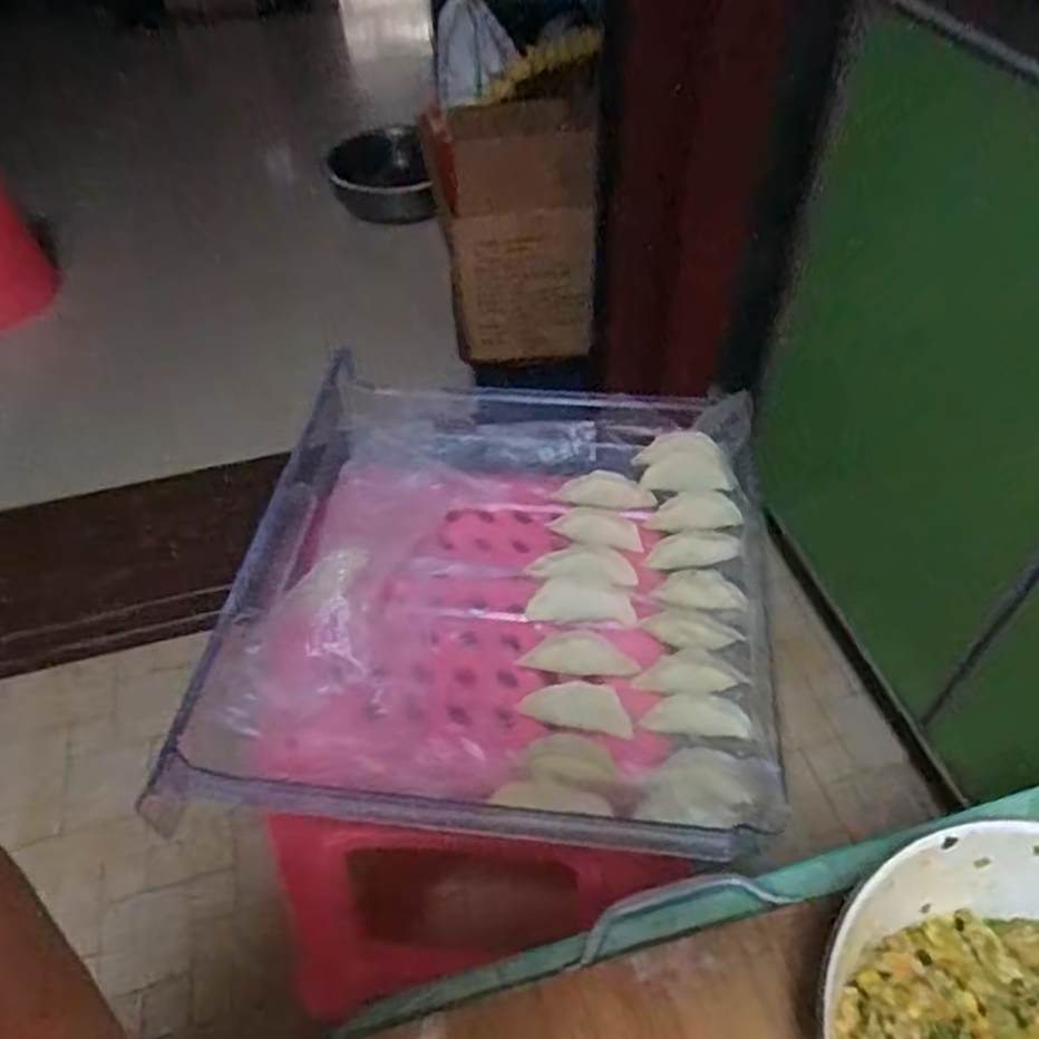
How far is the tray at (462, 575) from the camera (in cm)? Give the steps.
Opposite edges: (136, 805), (784, 805)
Actual size ≈ 47.6 cm
Size in pixels = 784 - 136 = 648 px
Focal length ≈ 800 px
Distance from the camera = focal length * actual size / size in pixels = 800 * 47.6 / 648 = 58.8 cm
